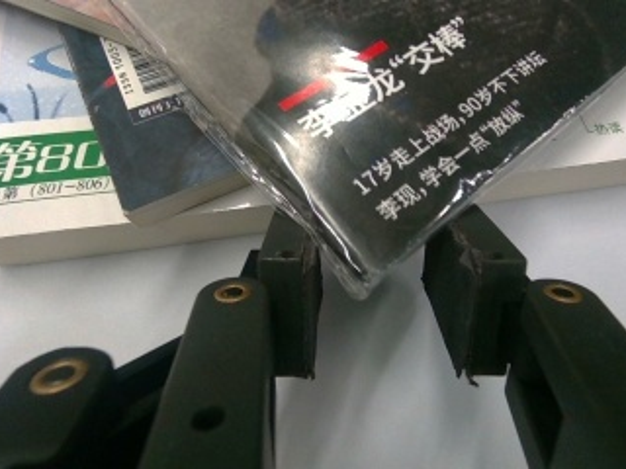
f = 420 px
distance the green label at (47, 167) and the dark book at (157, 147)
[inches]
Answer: 1.2 in.
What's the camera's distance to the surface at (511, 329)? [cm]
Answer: 7.2 cm.
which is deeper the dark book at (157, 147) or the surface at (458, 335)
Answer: The dark book at (157, 147).
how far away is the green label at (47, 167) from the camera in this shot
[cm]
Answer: 10.6 cm.
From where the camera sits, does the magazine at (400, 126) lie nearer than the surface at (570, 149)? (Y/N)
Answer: Y.
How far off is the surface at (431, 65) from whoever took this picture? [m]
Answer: 0.079 m.
